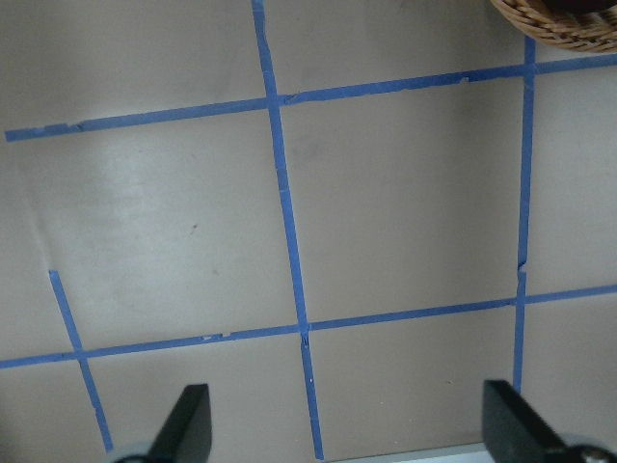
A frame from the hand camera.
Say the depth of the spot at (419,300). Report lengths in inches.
19.0 inches

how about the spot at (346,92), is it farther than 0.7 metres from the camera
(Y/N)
N

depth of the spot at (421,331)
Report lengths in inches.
19.5 inches

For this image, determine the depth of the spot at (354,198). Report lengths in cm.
44.3 centimetres

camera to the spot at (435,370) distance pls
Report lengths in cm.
51.3 centimetres

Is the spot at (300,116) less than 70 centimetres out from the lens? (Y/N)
Y

